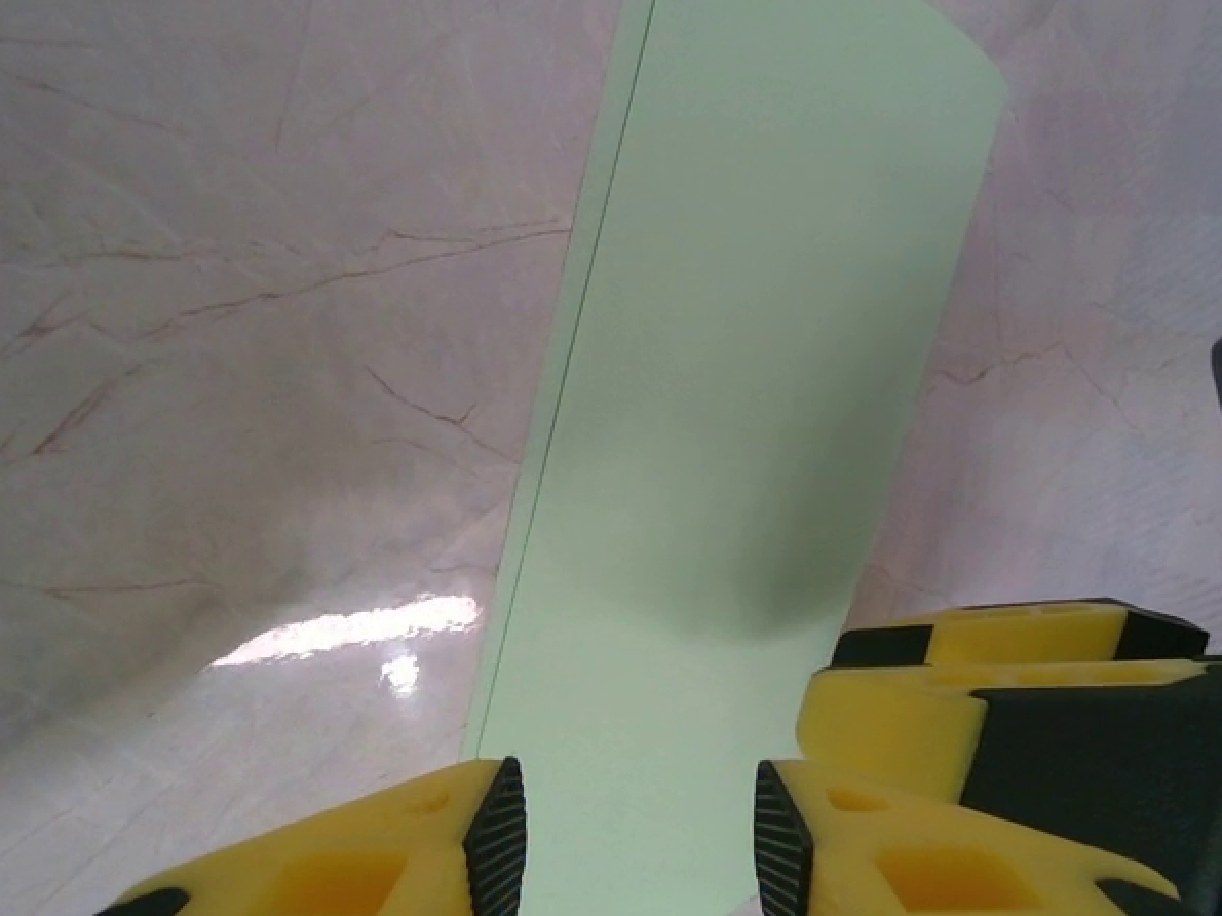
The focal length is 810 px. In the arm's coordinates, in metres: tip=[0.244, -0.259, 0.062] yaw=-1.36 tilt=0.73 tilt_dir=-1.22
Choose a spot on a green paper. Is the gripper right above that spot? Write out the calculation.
Green paper: pixel (787, 163)
Where the gripper would land: (440, 647)
Gap right in the picture ≈ 0.073 m
Gap up in the picture ≈ 0.070 m
Picture right, in the arm's axes = (cos(yaw), sin(yaw)) = (cos(-1.36), sin(-1.36)) = (0.209, -0.978)
Picture up, in the arm's axes = (-sin(yaw), cos(yaw)) = (0.978, 0.209)
Move = gap right · picture right + gap up · picture up = 0.073 · (0.209, -0.978) + 0.070 · (0.978, 0.209) = (0.084, -0.057) m
New position = tip + move = (0.244, -0.259) + (0.084, -0.057) = (0.328, -0.316) m
Length of the move = √(0.084² + (-0.057)²) = 0.102 m
Lined up (within 0.02 m)? 0.102 ≥ 0.02, so no
